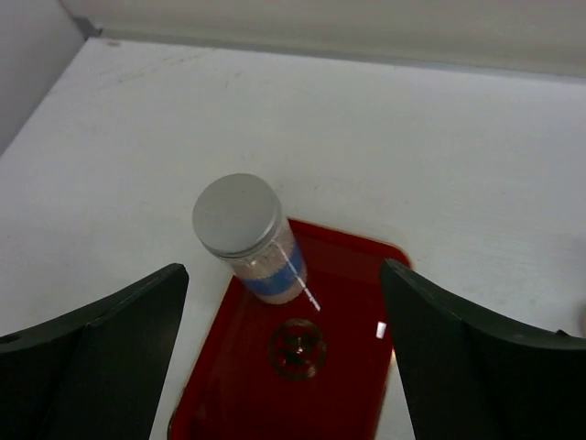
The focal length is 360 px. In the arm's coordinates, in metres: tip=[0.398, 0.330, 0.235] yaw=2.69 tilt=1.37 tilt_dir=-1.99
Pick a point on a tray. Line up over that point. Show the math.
Tray: pixel (339, 302)
Where the gripper would land: (327, 349)
Error right in the image ≈ 0.013 m
Error up in the image ≈ 0.043 m
Image right, in the arm's axes = (cos(yaw), sin(yaw)) = (cos(2.69), sin(2.69)) = (-0.900, 0.436)
Image up, in the arm's axes = (-sin(yaw), cos(yaw)) = (-0.436, -0.900)
Move = error right × image right + error up × image up = 0.013 × (-0.900, 0.436) + 0.043 × (-0.436, -0.900) = (-0.030, -0.033) m
Target = tip + move = (0.398, 0.330) + (-0.030, -0.033) = (0.368, 0.297) m
Distance to move = √((-0.030)² + (-0.033)²) = 0.045 m
Lined up before the move (within 0.02 m)? 0.045 ≥ 0.02, so no
